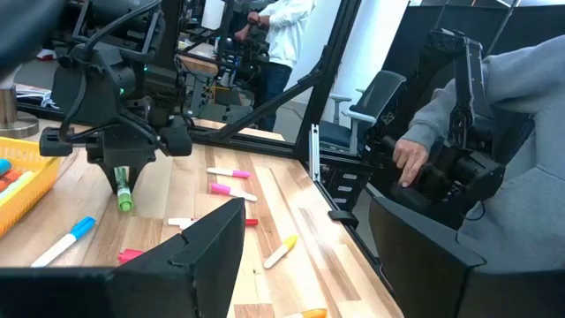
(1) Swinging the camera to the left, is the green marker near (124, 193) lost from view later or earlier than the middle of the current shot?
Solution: Later.
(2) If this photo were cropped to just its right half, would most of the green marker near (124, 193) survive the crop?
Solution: No.
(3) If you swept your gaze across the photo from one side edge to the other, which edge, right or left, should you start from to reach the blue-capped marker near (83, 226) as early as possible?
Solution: Left.
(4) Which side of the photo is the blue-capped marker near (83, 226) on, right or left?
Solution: Left.
